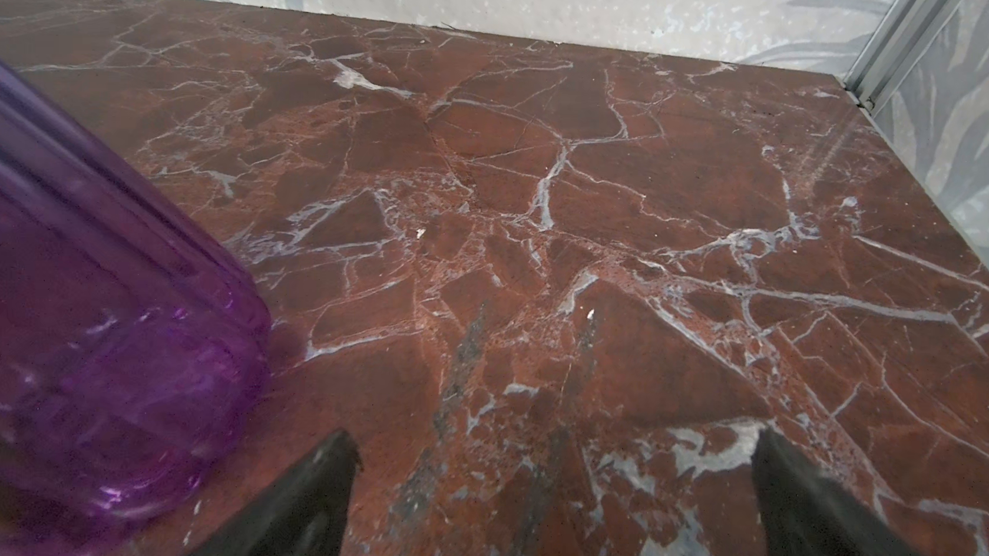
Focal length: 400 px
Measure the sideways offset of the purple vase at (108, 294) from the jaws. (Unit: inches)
4.9 inches to the left
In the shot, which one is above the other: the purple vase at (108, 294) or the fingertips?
The purple vase at (108, 294)
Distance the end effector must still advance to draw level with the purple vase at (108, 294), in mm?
About 33 millimetres
